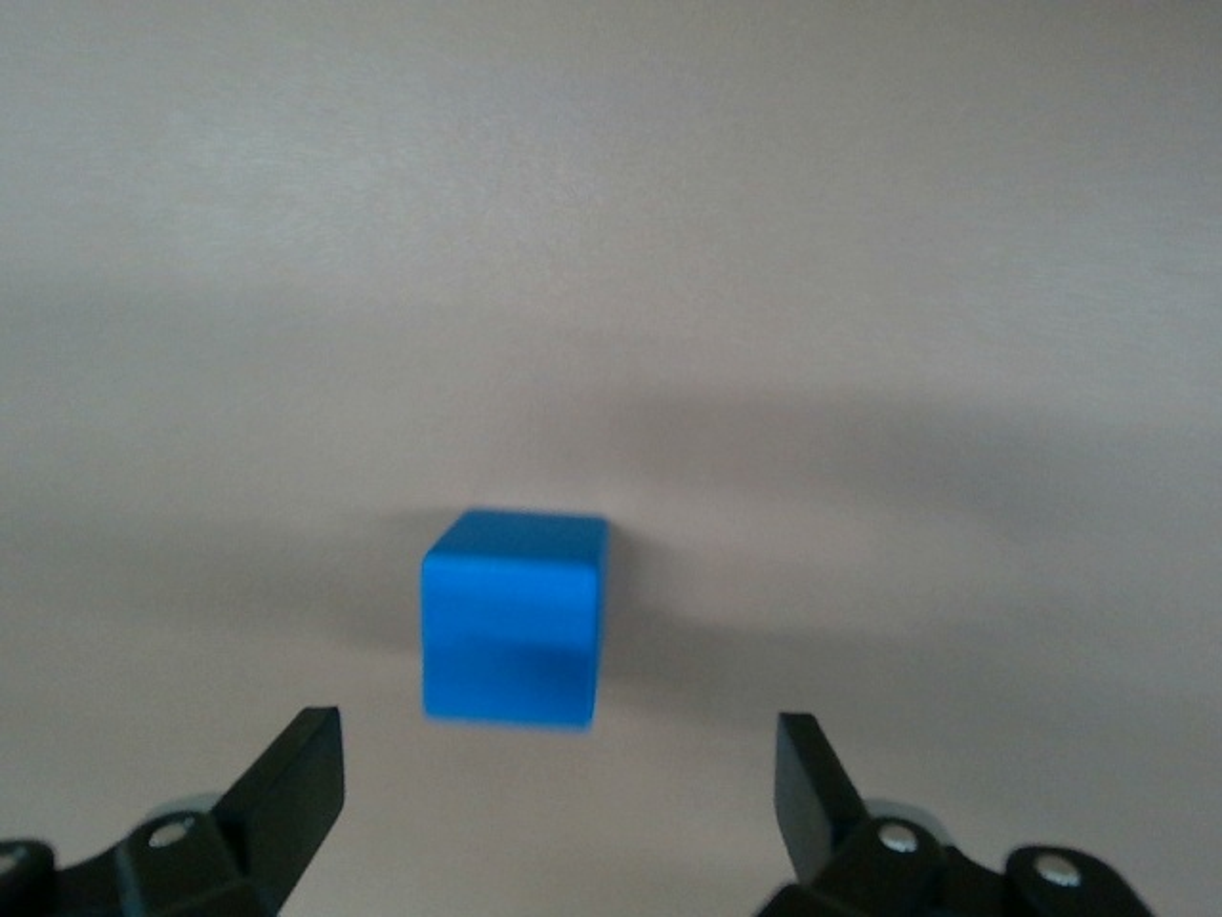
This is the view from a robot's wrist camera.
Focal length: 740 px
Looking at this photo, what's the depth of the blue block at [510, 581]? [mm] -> 201 mm
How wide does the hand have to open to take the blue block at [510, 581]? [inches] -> 1.9 in
